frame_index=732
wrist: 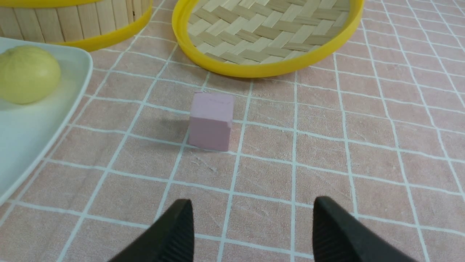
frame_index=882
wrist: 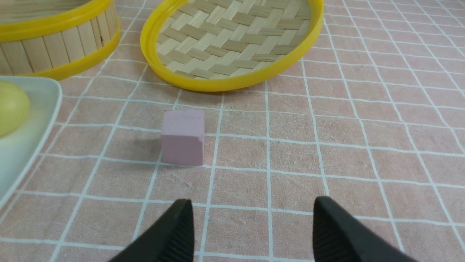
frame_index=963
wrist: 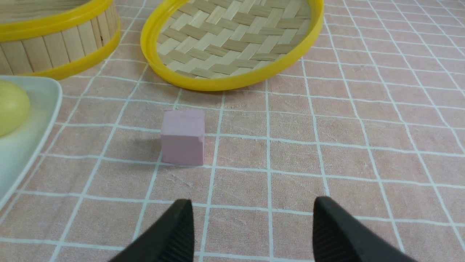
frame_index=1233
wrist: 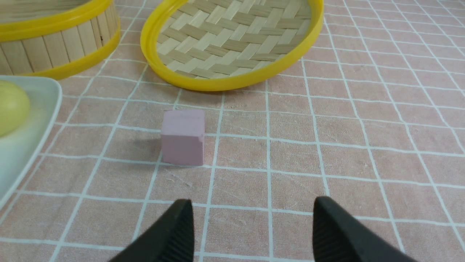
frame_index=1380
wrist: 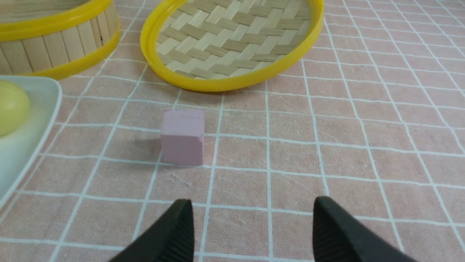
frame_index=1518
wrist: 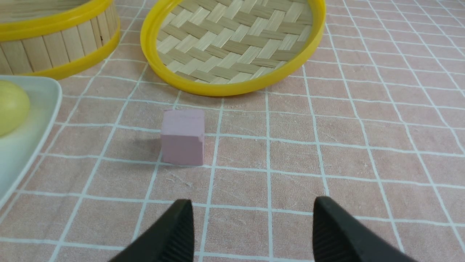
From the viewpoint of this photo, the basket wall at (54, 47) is 34.6 cm away.
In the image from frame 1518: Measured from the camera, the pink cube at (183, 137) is 26.5 cm away.
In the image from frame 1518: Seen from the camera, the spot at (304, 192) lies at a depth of 27.2 cm.
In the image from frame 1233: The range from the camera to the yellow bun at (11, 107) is 27.7 cm.
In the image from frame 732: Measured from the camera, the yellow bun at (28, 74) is 26.9 cm away.
